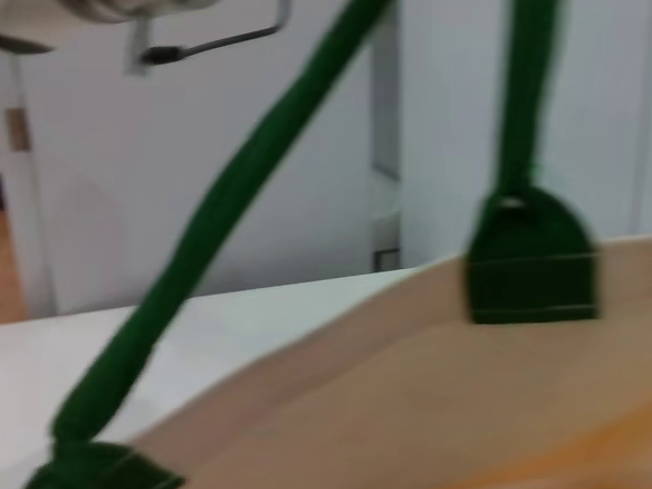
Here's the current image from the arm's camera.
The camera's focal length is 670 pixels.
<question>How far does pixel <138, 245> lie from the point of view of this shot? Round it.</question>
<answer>31 inches</answer>
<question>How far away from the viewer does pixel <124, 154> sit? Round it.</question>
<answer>30 inches</answer>
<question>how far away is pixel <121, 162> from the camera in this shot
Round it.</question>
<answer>30 inches</answer>
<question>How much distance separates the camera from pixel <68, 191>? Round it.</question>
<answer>30 inches</answer>
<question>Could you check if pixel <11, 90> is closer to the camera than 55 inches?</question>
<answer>Yep</answer>
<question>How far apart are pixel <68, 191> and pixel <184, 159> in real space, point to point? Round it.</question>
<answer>5 inches</answer>
